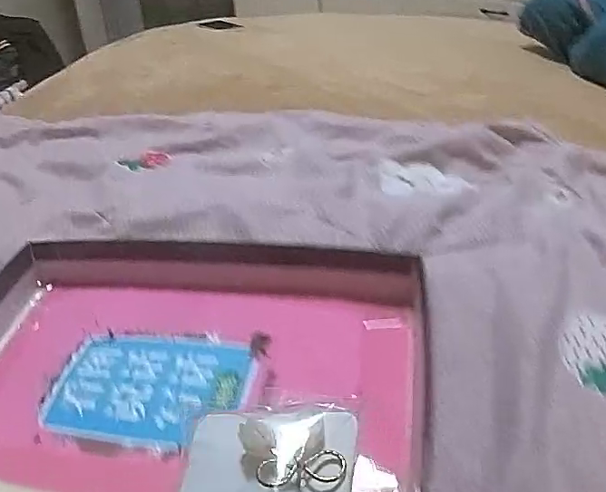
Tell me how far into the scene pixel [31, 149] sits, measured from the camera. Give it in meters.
0.664 meters
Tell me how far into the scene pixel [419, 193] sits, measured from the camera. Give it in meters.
0.501 meters
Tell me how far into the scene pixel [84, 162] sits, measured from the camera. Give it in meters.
0.590 meters
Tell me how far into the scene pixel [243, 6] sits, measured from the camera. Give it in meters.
2.509 meters
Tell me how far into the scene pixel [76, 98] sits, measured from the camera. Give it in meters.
0.948 meters
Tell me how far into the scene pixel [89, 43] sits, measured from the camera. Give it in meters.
2.605 meters
